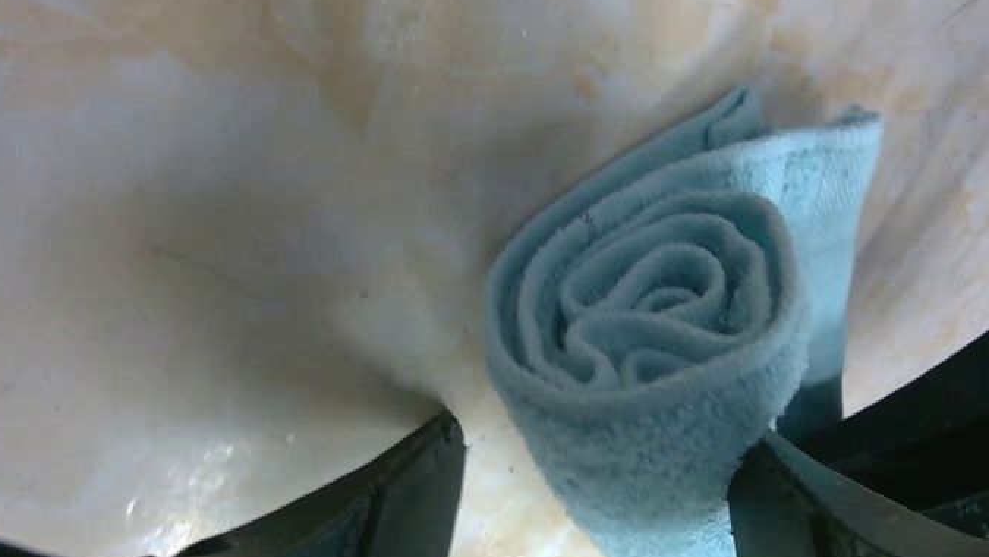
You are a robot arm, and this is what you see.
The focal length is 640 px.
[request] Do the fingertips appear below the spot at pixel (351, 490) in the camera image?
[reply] No
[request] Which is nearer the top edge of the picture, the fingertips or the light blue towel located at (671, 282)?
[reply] The light blue towel located at (671, 282)
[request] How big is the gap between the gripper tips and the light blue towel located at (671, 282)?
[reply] Around 4.1cm
